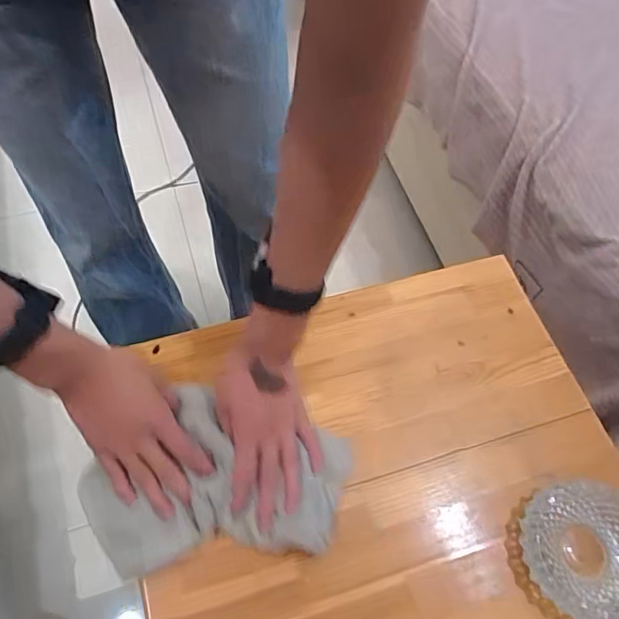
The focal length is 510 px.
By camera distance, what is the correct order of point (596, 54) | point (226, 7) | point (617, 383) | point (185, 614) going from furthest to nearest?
point (596, 54) → point (617, 383) → point (226, 7) → point (185, 614)

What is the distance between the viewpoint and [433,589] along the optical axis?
482mm

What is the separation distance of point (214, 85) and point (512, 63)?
0.744 metres

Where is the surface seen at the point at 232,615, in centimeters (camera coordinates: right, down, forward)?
(-6.9, 27.3, 44.4)

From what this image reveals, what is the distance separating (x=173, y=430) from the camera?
475mm

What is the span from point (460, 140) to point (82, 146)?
760 mm

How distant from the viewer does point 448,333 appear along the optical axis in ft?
2.032

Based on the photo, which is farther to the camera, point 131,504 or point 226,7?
point 226,7

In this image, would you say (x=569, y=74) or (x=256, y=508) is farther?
(x=569, y=74)

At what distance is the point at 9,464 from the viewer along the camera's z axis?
102.0cm

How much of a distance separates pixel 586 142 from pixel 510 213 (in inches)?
6.70

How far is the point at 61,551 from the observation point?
3.275ft

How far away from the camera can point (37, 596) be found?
94.0 cm

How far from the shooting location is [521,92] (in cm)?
100.4

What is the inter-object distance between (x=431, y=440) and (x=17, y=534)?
88.9 centimetres

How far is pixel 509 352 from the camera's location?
61.0 cm

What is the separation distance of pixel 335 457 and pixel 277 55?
45.2 cm

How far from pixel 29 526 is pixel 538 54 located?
4.616 ft

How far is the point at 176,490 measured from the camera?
1.522ft

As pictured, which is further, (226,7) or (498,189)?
(498,189)

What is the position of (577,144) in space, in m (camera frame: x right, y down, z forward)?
(0.470, -0.289, 0.944)

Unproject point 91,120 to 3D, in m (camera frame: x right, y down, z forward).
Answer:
(-0.257, -0.221, 0.603)

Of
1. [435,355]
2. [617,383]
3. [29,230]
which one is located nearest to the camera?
[435,355]
